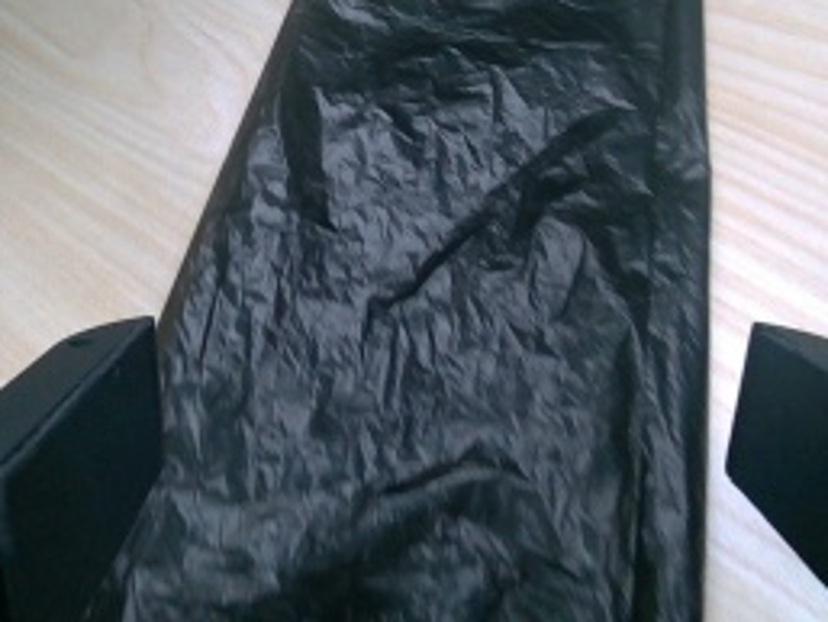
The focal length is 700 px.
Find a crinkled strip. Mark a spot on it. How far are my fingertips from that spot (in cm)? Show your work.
Where the fingertips would meet: pixel (431, 340), depth ~ 11.2 cm
Crinkled strip: pixel (465, 301), depth ~ 15.6 cm
Forward = object depth - fingertip depth = 15.6 - 11.2 = 4.4 cm
Right of the fingertips ~ 1.1 cm
Down from the fingertips ~ -0.6 cm
Straight-line distance = sqrt(forward**2 + right**2 + down**2) = sqrt(4.4**2 + 1.1**2 + (-0.6)**2) = 4.6 cm
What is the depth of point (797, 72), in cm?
19.2
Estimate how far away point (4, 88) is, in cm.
19.8
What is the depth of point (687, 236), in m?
0.166
